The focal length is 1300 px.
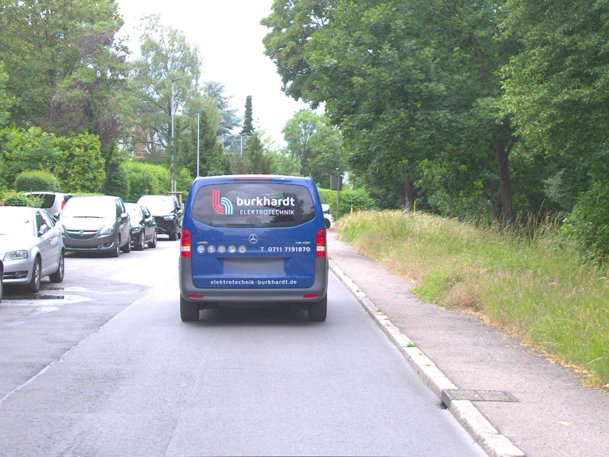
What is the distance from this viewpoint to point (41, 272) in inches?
840

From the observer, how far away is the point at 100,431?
28.2ft

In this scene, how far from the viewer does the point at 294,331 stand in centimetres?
1532

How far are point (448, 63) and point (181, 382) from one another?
80.3 feet

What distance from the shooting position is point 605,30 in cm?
1971

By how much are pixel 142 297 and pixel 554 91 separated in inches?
274

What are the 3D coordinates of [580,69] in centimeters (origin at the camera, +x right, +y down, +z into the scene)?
(410, -234, 1940)

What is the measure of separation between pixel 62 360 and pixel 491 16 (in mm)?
24128

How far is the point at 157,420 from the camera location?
9.04 meters

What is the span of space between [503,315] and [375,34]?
19065mm

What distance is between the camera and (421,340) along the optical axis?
13818 millimetres

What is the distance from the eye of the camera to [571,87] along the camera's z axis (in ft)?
63.9

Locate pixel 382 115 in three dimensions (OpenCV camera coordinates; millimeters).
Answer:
(2211, -3187, 36992)

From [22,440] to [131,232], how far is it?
26467 millimetres

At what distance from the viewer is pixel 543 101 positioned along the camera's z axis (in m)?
19.4

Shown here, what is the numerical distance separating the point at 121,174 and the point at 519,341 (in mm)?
62672

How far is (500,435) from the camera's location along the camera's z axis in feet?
27.3

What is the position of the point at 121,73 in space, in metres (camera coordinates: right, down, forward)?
(-9.05, -7.63, 64.52)

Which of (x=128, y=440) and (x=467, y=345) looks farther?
(x=467, y=345)

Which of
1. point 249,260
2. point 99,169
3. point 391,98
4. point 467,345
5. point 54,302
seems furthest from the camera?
point 99,169

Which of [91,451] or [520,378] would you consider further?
[520,378]

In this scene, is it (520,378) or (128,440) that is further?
(520,378)

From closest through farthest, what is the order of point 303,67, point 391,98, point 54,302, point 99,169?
1. point 54,302
2. point 391,98
3. point 99,169
4. point 303,67
